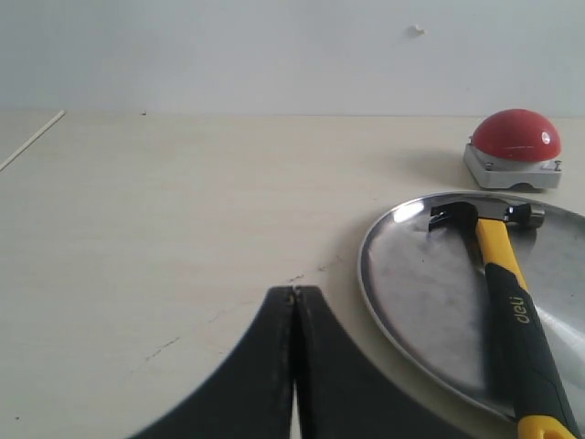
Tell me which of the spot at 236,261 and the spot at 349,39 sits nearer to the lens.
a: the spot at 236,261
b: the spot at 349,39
a
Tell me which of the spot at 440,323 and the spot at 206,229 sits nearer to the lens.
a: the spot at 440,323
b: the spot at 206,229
a
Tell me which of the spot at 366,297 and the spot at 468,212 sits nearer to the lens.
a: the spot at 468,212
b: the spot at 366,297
b
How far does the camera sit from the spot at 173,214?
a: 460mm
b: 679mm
a
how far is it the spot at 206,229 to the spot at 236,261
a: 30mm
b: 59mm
b
